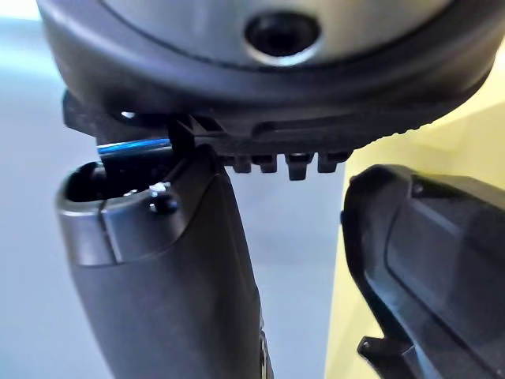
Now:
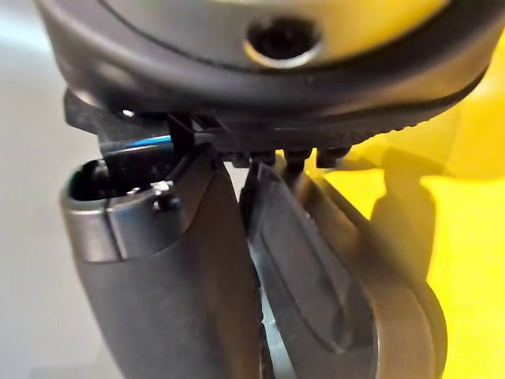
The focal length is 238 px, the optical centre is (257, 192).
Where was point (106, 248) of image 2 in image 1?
moved
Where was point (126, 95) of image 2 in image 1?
on the gripper
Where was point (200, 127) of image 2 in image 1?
on the gripper
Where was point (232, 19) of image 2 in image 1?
moved
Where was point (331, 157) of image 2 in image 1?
on the gripper
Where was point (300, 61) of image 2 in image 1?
moved
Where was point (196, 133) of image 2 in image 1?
on the gripper
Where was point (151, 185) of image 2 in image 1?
on the gripper
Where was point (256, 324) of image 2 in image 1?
on the gripper
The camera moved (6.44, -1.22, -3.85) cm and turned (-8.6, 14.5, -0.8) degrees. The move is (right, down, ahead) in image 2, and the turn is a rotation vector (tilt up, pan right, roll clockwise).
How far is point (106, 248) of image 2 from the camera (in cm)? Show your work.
In image 1: it moved, so can't triangulate
Depth ~ 4.5 cm
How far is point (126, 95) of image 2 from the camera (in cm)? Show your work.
In image 1: it moves with the camera, so can't triangulate
Depth ~ 5.3 cm
